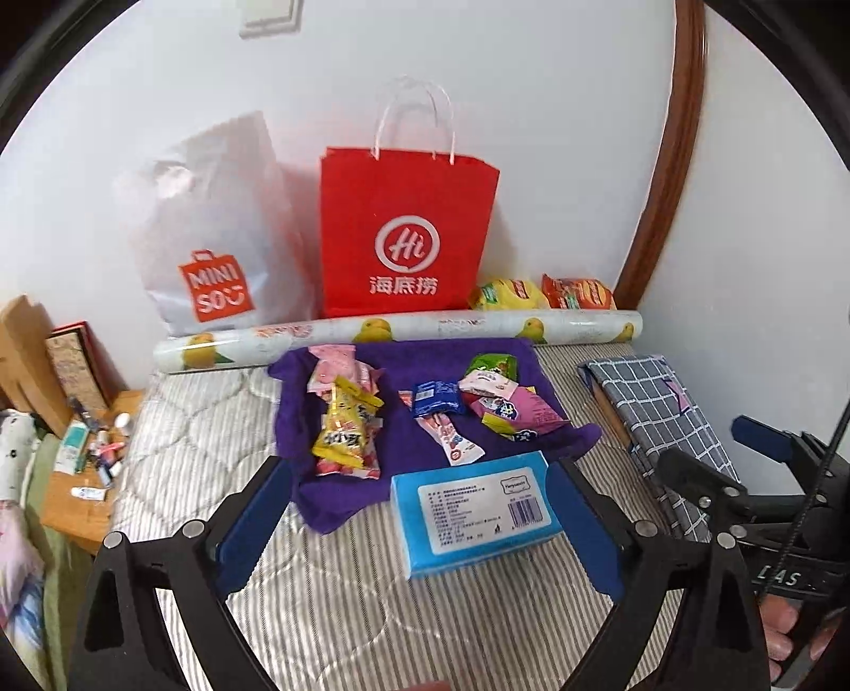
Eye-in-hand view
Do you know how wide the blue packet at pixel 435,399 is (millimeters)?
57
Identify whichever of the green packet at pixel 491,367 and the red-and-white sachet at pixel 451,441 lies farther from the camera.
green packet
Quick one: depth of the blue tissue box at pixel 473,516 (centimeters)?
25.8
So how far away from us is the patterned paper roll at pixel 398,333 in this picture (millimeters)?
441
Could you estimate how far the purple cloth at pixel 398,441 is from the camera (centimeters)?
37.0
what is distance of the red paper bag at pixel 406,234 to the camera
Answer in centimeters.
39.9
